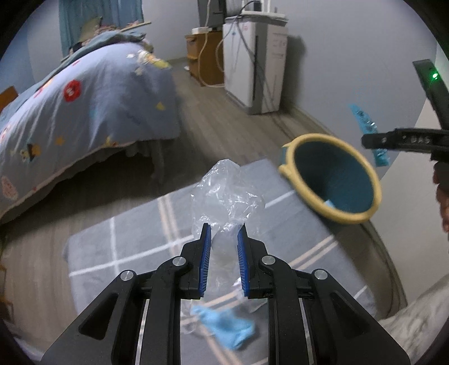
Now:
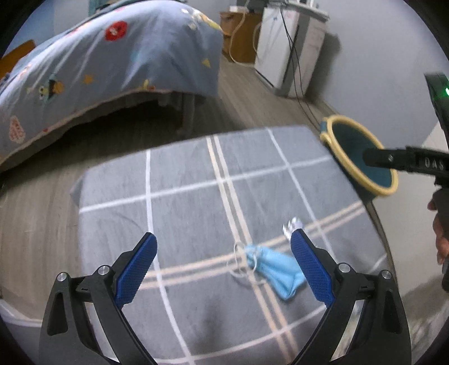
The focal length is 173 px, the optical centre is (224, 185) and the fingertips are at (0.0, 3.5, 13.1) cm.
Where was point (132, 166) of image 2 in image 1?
[101, 234]
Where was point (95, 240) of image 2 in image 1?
[83, 299]
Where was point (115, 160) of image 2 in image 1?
[89, 229]
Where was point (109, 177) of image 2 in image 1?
[86, 245]
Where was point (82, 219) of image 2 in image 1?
[72, 282]
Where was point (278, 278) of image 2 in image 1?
[219, 336]
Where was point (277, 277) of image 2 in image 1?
[219, 334]
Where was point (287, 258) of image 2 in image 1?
[228, 318]
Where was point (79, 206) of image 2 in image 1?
[69, 271]
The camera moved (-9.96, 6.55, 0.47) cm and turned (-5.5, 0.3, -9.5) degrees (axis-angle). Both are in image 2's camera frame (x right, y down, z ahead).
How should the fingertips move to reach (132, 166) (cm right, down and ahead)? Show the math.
Same point in image 1: (101, 234)
Lens distortion: too large to triangulate
Estimated depth ≈ 27.8 cm
Right of the camera ≈ -16.6 cm
Down from the camera ≈ -3.5 cm
From the fingertips = (right, down, depth) − fingertips = (-16.6, -3.5, 27.8) − (0.0, 3.5, 13.1) = (-16.6, -7.0, 14.7) cm
Would closing now pinch that exact spot? no
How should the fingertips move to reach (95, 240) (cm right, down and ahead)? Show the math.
Same point in image 1: (83, 299)
Lens distortion: too large to triangulate
Estimated depth ≈ 19.9 cm
Right of the camera ≈ -19.7 cm
Down from the camera ≈ 8.4 cm
From the fingertips = (right, down, depth) − fingertips = (-19.7, 8.4, 19.9) − (0.0, 3.5, 13.1) = (-19.7, 4.9, 6.8) cm
Would closing now pinch that exact spot? no
